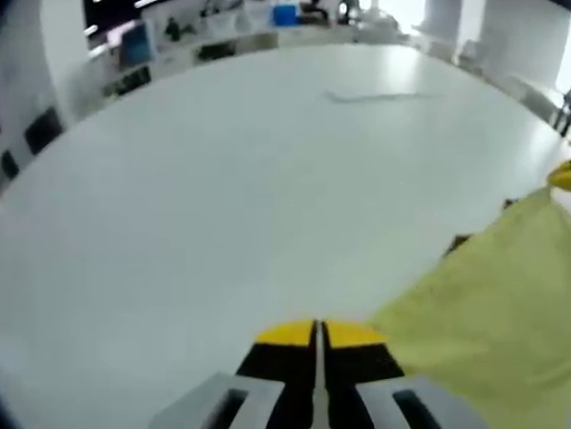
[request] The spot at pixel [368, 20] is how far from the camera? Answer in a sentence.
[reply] The spot at pixel [368, 20] appears at a camera distance of 169.5 centimetres.
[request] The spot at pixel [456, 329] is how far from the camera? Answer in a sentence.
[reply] The spot at pixel [456, 329] appears at a camera distance of 11.7 centimetres.
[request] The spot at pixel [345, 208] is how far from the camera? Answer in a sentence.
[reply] The spot at pixel [345, 208] appears at a camera distance of 20.2 centimetres.
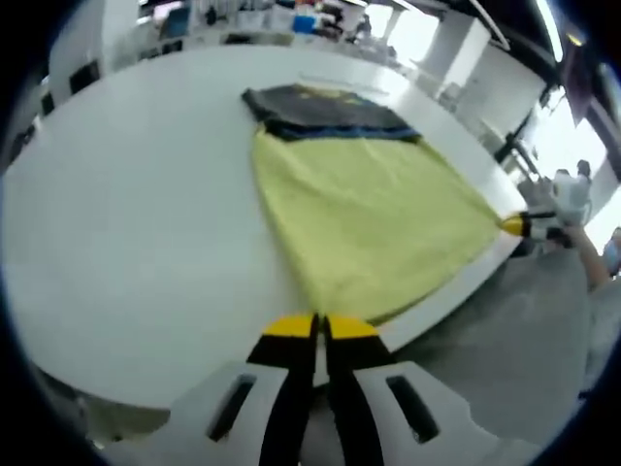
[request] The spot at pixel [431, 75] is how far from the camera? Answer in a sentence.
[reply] The spot at pixel [431, 75] appears at a camera distance of 279.4 centimetres.
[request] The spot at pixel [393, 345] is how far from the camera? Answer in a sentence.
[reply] The spot at pixel [393, 345] appears at a camera distance of 14.8 centimetres.
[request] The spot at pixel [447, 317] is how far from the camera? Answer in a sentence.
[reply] The spot at pixel [447, 317] appears at a camera distance of 17.8 centimetres.
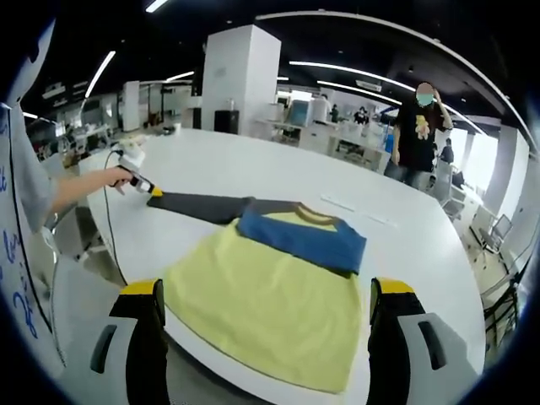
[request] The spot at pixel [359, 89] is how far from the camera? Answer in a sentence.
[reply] The spot at pixel [359, 89] appears at a camera distance of 499.0 centimetres.
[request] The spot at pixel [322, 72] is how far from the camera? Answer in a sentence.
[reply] The spot at pixel [322, 72] appears at a camera distance of 475.0 centimetres.
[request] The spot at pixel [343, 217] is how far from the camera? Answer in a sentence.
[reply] The spot at pixel [343, 217] appears at a camera distance of 51.8 centimetres.
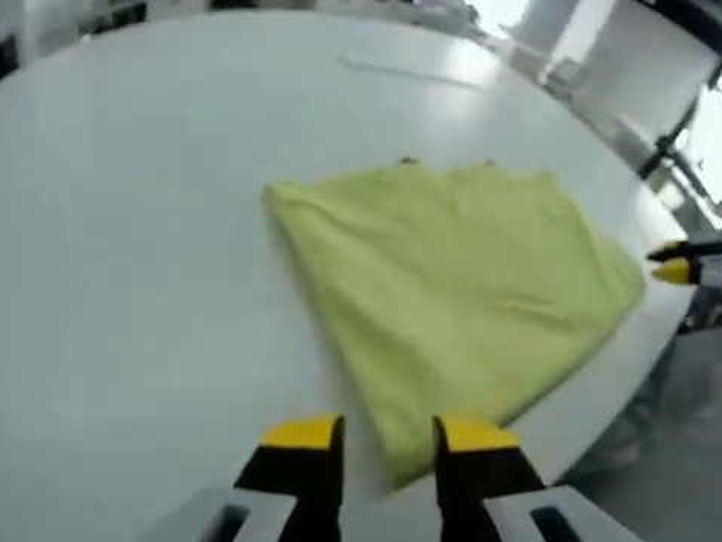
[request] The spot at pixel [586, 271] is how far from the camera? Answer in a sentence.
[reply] The spot at pixel [586, 271] appears at a camera distance of 26.6 centimetres.
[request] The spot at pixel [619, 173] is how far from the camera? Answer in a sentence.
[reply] The spot at pixel [619, 173] appears at a camera distance of 53.5 centimetres.
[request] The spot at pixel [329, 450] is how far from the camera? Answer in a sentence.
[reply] The spot at pixel [329, 450] appears at a camera distance of 8.4 centimetres.
